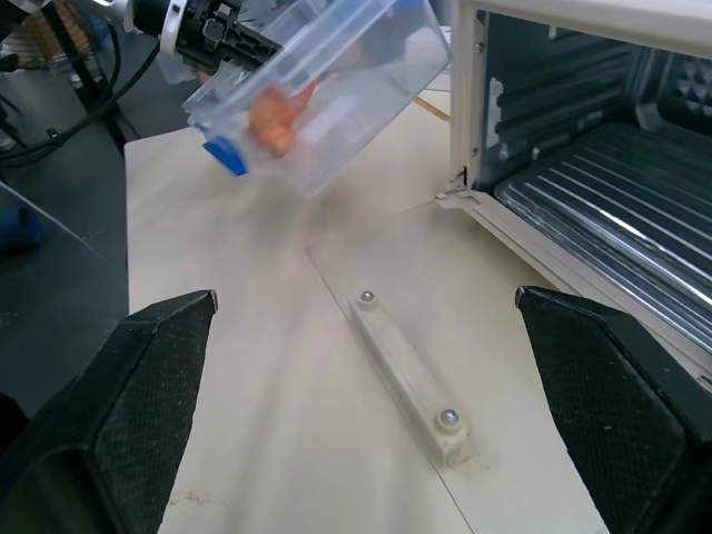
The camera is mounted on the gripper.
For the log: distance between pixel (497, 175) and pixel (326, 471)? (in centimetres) 26.9
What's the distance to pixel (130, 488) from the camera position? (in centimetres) 6.2
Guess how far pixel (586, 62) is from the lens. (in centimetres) 34.4
